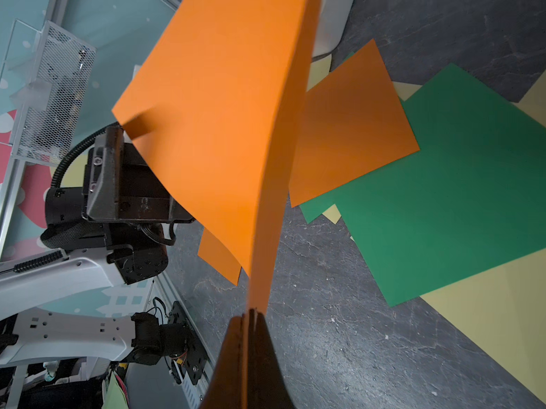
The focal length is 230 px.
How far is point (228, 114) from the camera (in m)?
0.10
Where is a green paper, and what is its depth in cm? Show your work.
Pixel: (477, 201)
Endpoints: (409, 98), (505, 262)
Size in pixels = sqrt((505 - 409)^2 + (262 - 98)^2) = 190 px
Real size ≈ 19.1 cm
Depth = focal length * real size / size in pixels = 230 * 19.1 / 190 = 23.1 cm
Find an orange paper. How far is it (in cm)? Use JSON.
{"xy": [214, 259], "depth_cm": 55.6}
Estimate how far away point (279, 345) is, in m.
0.37
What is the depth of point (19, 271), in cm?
29.4
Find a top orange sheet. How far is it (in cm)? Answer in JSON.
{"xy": [356, 134], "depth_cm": 33.8}
